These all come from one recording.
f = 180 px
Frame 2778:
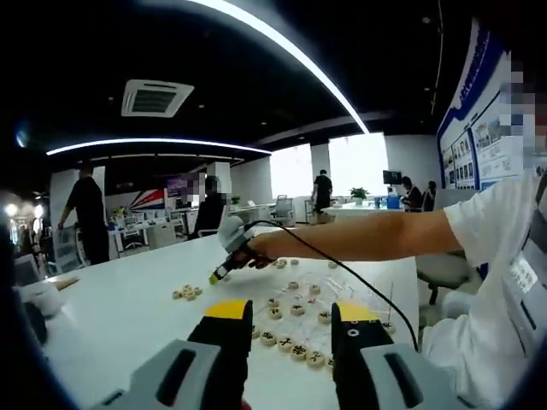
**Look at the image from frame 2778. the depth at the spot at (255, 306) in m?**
0.36 m

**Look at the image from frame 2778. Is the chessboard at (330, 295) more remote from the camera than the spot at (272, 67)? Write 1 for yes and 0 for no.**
0

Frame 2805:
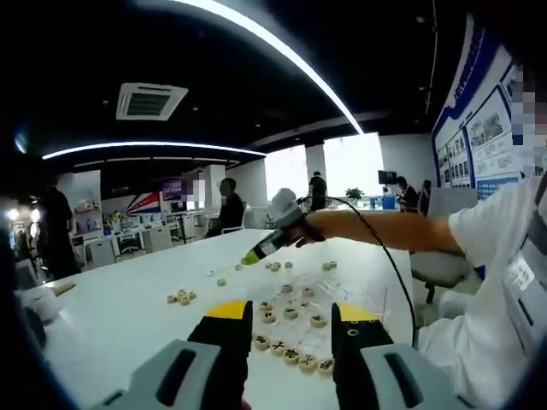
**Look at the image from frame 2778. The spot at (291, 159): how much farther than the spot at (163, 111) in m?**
3.76 m

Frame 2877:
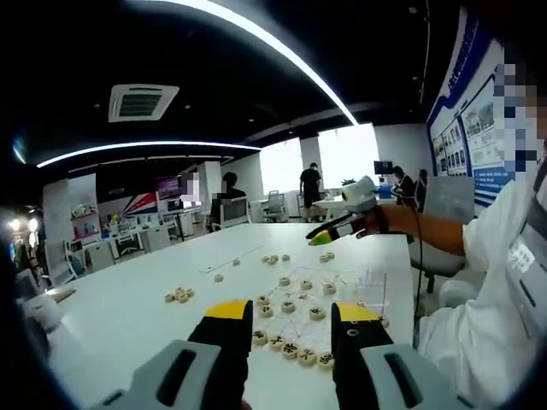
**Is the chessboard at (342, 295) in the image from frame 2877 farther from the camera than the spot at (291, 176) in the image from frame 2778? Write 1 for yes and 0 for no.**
0

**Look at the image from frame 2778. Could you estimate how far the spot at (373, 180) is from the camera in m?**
4.30 m

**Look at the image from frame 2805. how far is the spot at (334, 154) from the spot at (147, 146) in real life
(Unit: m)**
5.18 m

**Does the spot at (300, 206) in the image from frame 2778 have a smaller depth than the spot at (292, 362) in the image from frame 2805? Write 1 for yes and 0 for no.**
0

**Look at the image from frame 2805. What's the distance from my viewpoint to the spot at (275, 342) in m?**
0.25 m

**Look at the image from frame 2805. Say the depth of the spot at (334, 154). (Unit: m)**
4.77 m

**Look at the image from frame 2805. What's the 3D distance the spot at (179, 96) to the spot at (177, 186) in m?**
1.71 m

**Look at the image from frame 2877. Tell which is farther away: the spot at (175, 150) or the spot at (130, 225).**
the spot at (175, 150)

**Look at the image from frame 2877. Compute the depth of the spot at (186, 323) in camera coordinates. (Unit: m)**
0.29 m

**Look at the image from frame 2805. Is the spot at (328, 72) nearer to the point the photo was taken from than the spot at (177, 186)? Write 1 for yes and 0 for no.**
1

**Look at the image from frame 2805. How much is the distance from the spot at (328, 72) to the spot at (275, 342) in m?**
2.97 m

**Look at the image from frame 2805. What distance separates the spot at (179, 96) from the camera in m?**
1.61 m

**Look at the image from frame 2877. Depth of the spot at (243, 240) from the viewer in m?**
0.92 m

